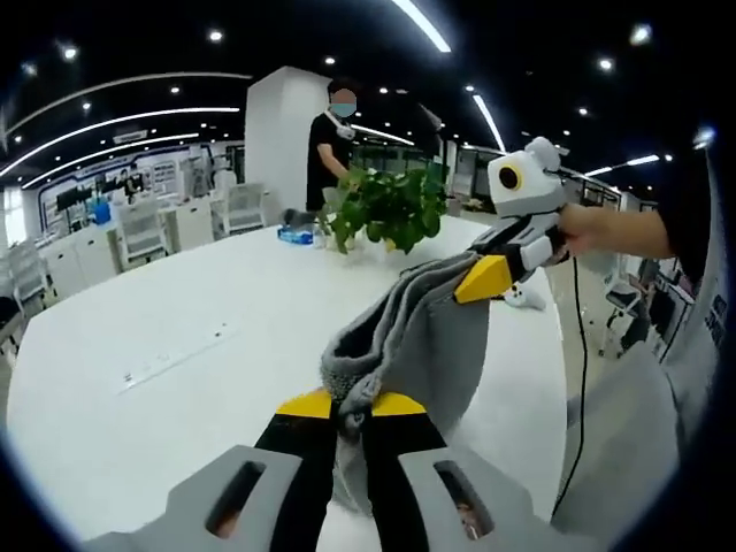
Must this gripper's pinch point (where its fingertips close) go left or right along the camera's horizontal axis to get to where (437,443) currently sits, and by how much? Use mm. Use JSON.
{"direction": "right", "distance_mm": 27}

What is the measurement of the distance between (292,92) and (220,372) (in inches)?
138.31

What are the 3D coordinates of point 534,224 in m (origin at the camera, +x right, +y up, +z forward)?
(0.160, 0.050, 0.179)

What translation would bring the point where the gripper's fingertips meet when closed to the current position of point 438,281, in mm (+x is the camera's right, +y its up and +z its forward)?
(57, 49, 41)

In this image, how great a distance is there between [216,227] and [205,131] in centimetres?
441.5

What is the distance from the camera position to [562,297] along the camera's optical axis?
91.34 inches

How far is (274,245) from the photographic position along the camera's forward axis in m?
0.849

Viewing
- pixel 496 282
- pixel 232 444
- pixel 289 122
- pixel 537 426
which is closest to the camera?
pixel 496 282

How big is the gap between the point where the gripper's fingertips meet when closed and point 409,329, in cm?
4.1

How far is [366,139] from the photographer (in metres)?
4.987

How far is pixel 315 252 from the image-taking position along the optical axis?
2.630ft

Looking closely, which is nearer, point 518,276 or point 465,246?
point 518,276

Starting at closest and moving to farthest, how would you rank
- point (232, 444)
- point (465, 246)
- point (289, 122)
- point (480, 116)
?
point (232, 444) → point (465, 246) → point (289, 122) → point (480, 116)

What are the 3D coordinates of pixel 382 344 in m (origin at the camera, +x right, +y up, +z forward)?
(0.011, -0.034, 0.124)

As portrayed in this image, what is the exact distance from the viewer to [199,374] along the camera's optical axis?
0.971ft

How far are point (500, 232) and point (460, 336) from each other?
11.6 centimetres

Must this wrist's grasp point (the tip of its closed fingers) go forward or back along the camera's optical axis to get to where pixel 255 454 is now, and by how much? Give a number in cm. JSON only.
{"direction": "back", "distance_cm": 7.3}

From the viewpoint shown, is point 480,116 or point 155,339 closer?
point 155,339

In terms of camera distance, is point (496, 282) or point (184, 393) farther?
point (184, 393)

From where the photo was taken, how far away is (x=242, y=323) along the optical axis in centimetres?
42.8

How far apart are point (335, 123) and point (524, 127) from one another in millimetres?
4822

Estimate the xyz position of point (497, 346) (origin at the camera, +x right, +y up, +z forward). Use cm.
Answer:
(26.5, -13.0, 40.7)

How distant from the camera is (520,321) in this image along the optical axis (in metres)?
0.487

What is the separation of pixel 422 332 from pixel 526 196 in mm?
171

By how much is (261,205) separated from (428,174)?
2.387 meters

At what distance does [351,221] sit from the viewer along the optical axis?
0.663 meters

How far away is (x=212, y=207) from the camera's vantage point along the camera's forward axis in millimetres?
2181
